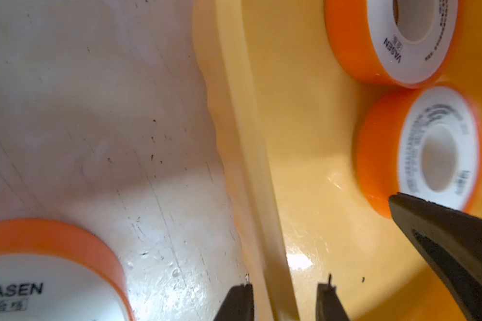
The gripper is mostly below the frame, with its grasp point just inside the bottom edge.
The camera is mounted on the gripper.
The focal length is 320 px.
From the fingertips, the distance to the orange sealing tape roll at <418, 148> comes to 10 cm.
